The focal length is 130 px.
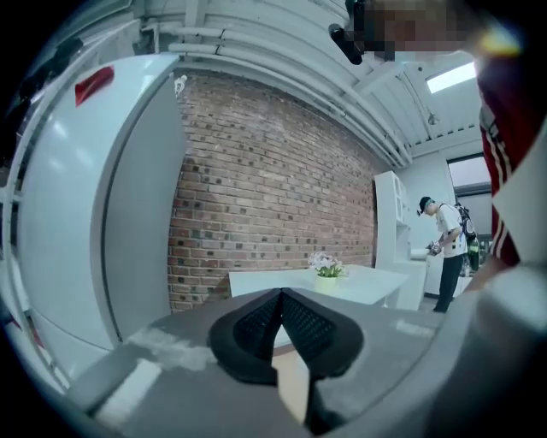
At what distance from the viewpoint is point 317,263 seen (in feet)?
1.894

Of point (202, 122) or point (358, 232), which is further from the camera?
point (358, 232)

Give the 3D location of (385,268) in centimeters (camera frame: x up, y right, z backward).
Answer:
(-56.3, 131.5, -120.9)

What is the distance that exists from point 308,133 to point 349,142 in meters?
0.704

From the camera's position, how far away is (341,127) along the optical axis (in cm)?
133.6

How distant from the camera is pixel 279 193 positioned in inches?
36.63

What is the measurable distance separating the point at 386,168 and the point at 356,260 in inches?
74.62

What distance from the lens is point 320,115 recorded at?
1.202 meters

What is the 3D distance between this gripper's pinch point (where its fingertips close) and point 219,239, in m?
0.736

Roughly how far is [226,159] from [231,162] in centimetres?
3.8

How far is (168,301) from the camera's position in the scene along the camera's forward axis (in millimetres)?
531

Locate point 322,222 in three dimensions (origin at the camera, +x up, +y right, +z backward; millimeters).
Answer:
(-16, 408, -1079)

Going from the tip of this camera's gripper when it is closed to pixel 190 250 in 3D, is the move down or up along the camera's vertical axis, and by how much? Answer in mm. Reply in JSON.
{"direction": "down", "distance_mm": 121}

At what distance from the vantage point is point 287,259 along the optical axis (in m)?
0.926

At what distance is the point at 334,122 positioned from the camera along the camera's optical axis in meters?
1.290

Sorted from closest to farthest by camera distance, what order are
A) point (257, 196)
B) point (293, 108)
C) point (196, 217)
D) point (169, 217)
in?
point (169, 217) < point (196, 217) < point (257, 196) < point (293, 108)

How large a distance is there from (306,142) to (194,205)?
1.070 metres

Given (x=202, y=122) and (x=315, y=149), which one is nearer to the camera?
(x=202, y=122)

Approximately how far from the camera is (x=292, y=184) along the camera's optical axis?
3.223 ft

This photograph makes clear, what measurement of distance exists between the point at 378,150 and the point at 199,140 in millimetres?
2558

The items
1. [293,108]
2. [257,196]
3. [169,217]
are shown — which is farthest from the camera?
[293,108]

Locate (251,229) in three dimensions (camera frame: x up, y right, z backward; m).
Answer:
(-0.057, -0.157, -0.836)

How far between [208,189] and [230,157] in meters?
0.265

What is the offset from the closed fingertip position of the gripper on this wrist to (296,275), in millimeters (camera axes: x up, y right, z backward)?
(-306, 129, -703)

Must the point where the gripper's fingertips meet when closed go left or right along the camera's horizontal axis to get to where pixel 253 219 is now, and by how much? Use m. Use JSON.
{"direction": "left", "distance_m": 0.155}

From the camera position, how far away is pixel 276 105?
38.40 inches
